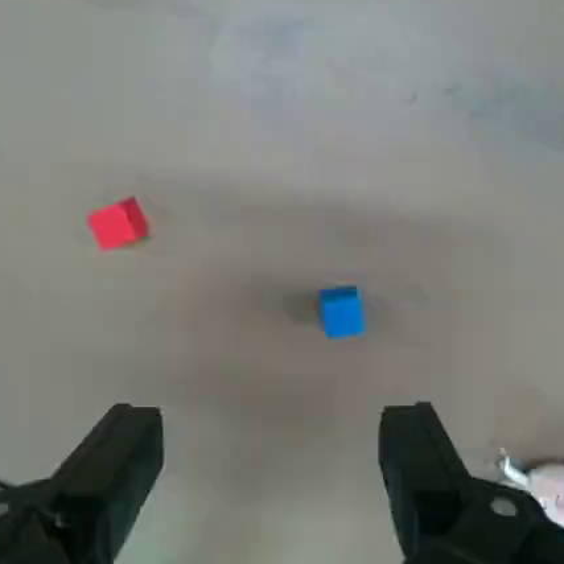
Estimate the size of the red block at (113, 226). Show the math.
Real size ~ 4.8 cm
Endpoints: (92, 235), (144, 215)
Size in pixels = sqrt((144 - 92)**2 + (235 - 215)**2) = 56 px
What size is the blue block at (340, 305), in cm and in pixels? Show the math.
Real size ~ 4.9 cm
Endpoints: (338, 285), (344, 337)
Size in pixels = sqrt((344 - 338)**2 + (337 - 285)**2) = 52 px
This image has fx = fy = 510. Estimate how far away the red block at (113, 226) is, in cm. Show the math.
Distance = focal length * real size / size in pixels = 510 * 4.8 / 56 = 43.7 cm
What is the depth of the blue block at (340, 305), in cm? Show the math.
Distance = focal length * real size / size in pixels = 510 * 4.9 / 52 = 48.1 cm
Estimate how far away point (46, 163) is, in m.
0.463
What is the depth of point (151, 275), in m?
0.491
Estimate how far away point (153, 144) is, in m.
0.458
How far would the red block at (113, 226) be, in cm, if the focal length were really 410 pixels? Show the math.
Distance = focal length * real size / size in pixels = 410 * 4.8 / 56 = 35.1 cm
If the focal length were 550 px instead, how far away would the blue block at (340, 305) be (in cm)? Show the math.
Distance = focal length * real size / size in pixels = 550 * 4.9 / 52 = 51.8 cm
